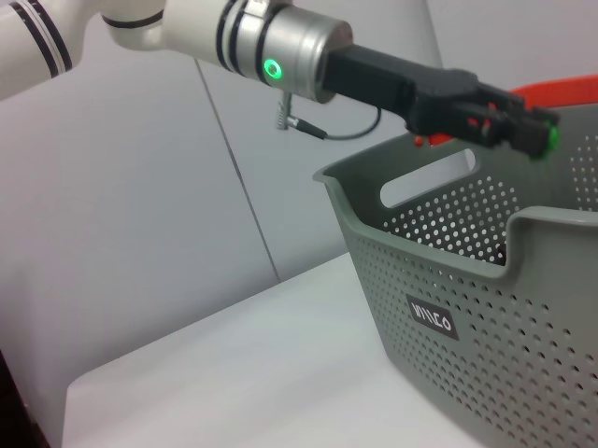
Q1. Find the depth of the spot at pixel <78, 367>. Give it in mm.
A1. 819 mm

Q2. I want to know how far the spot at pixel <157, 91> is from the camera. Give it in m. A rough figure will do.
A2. 0.79 m

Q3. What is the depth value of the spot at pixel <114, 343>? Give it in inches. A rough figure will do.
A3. 33 in

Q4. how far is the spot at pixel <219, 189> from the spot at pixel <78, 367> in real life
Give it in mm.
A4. 325 mm

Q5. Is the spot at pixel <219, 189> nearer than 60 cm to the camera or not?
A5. nope

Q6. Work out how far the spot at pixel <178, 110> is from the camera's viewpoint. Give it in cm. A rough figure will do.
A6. 80 cm

